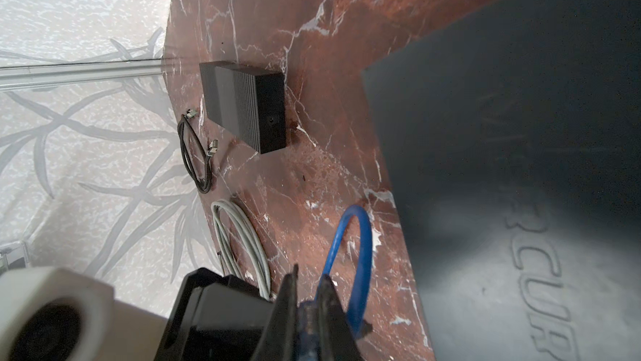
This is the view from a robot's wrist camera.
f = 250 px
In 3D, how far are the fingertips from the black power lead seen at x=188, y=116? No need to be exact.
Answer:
18 inches
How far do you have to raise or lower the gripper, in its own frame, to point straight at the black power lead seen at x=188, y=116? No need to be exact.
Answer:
3 inches down
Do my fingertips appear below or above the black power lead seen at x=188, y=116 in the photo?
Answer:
below
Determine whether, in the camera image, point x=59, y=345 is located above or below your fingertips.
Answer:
below
